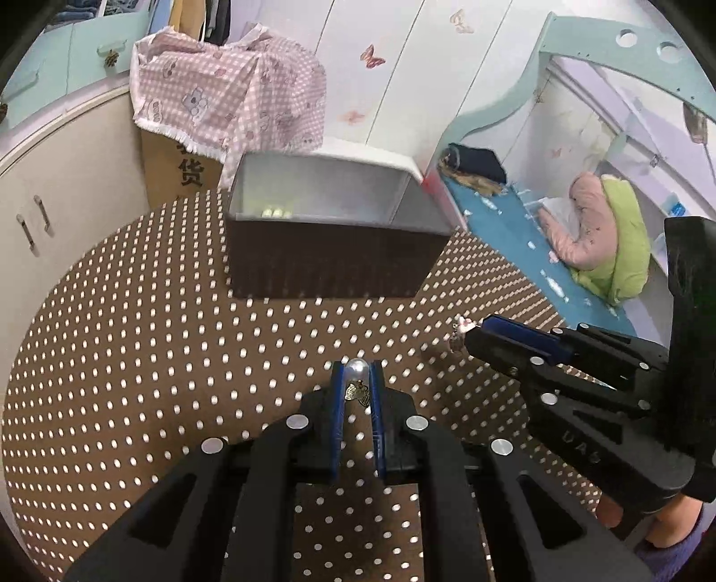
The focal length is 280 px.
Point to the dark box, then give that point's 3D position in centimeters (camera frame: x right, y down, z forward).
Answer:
[333, 250], at (-1.5, -3.0, 16.3)

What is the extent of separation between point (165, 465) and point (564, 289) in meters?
1.286

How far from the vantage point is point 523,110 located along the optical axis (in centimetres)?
108.3

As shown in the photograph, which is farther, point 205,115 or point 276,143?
point 276,143

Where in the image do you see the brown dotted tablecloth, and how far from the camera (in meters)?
(134, 358), 0.128 meters

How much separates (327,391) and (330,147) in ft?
4.409

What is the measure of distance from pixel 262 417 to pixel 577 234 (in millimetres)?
1503

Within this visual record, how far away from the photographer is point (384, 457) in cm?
7.0

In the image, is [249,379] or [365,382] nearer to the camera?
[365,382]

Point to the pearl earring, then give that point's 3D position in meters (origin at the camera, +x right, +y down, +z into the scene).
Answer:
(356, 376), at (-0.001, 0.035, 0.124)

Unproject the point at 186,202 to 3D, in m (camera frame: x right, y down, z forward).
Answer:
(-0.174, -0.099, 0.228)

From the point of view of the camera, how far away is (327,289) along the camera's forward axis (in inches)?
7.57

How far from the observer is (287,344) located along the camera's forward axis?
0.554 ft

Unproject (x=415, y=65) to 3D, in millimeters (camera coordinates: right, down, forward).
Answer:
(279, -1171, 992)

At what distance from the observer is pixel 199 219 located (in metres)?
0.217

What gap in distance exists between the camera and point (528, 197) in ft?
4.509

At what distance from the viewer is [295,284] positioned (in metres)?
0.180

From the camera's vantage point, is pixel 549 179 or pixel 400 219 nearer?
pixel 400 219

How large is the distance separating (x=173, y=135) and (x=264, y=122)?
285mm

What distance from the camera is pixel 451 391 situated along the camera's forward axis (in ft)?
0.582
